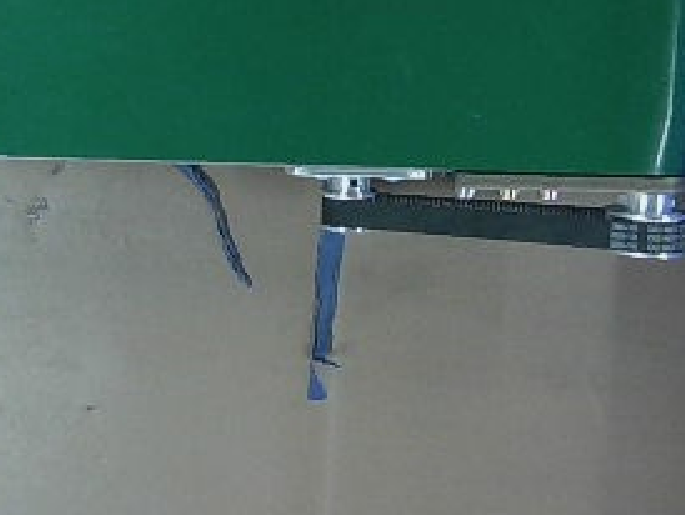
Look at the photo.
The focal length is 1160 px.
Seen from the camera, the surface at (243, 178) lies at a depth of 46 cm.
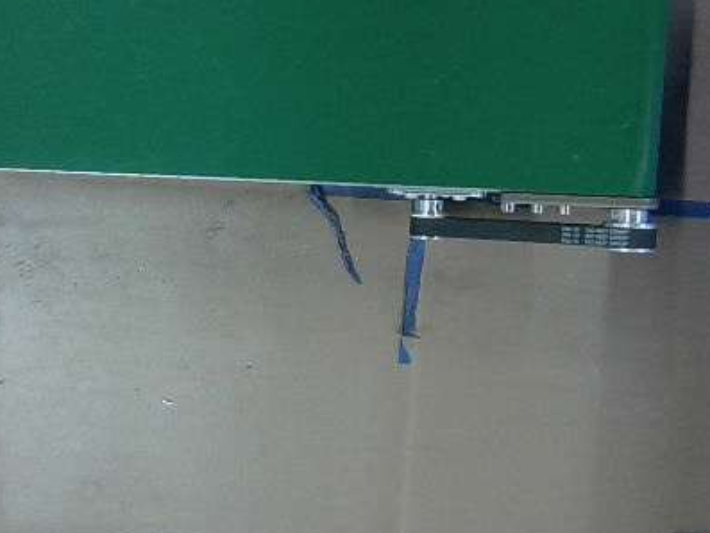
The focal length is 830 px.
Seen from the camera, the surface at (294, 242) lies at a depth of 49 cm.
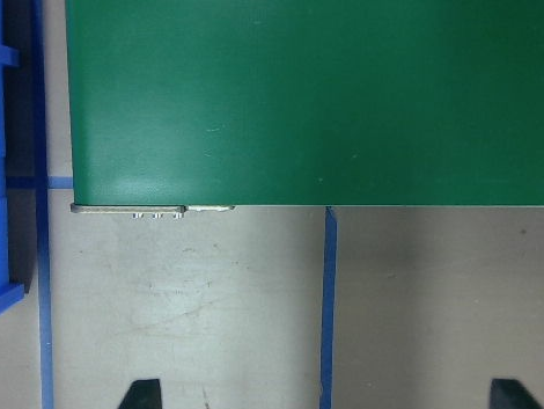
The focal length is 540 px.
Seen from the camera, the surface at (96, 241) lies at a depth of 45 cm.
